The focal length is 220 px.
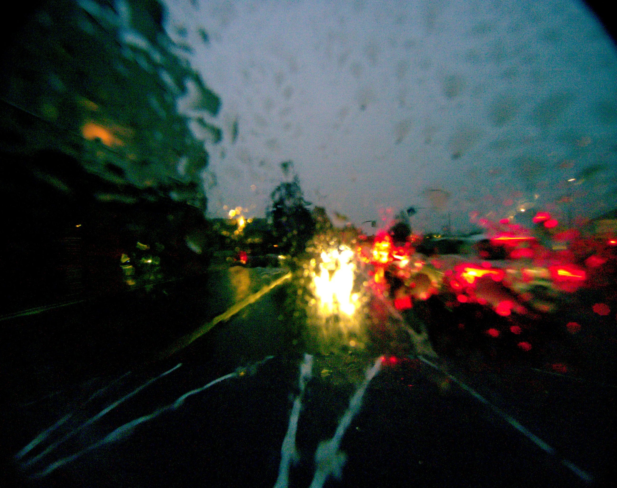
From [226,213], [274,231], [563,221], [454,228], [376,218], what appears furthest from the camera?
[376,218]

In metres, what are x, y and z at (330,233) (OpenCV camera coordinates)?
(5.25, -3.18, 55.08)

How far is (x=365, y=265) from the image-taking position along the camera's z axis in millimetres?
14793

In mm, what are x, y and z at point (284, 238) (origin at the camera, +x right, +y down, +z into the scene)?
(-3696, -1217, 31540)

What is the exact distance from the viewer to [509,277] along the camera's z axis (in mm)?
3552

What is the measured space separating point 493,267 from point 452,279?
0.75 m

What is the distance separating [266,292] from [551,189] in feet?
23.1

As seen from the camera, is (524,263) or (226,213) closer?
(524,263)

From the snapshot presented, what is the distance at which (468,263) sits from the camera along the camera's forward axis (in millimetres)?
3952

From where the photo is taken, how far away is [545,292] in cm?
343

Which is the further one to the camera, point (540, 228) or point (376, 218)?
point (376, 218)

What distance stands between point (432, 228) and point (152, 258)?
97.4ft

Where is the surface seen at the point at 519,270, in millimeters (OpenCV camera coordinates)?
(3372, 391, 3485)

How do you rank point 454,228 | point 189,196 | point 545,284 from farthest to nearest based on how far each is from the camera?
point 454,228, point 189,196, point 545,284

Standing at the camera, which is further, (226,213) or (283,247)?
(283,247)

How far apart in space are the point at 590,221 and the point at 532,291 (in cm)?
6147

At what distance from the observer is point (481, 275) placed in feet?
12.3

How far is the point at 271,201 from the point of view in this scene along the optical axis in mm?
33018

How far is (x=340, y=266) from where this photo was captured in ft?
51.8

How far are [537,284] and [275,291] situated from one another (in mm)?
6827

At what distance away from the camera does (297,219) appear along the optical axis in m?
32.6

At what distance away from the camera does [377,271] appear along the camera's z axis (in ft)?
48.7

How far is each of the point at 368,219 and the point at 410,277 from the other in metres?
35.5
